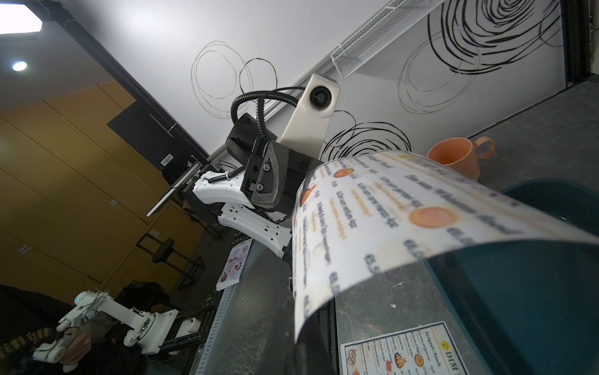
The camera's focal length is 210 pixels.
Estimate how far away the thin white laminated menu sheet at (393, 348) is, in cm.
37.5
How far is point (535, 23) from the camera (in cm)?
49.8
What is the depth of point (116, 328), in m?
0.886
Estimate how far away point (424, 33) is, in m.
0.536
